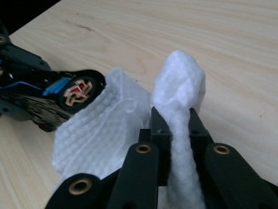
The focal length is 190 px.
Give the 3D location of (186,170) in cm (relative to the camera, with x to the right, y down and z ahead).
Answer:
(1.8, 2.5, 7.1)

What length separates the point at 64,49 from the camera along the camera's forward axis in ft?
0.918

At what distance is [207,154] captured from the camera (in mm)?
65

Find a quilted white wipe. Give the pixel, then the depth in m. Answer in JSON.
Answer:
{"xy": [99, 126], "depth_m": 0.122}

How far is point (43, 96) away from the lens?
0.114m

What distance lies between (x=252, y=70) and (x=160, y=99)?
0.099 meters

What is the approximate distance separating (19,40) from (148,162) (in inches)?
15.73

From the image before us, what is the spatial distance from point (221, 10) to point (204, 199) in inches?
8.38

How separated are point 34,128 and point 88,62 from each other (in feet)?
0.316

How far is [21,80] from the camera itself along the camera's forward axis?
12.8 centimetres

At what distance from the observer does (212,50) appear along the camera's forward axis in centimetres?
17.6

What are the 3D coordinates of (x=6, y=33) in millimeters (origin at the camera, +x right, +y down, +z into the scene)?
(-114, -61, 171)

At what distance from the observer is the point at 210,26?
19.8 centimetres

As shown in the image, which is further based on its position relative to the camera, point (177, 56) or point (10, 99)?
point (10, 99)

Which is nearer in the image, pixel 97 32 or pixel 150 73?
pixel 150 73

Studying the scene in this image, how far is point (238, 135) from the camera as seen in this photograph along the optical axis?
122mm

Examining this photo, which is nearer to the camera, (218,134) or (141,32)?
(218,134)

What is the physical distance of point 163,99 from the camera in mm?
96
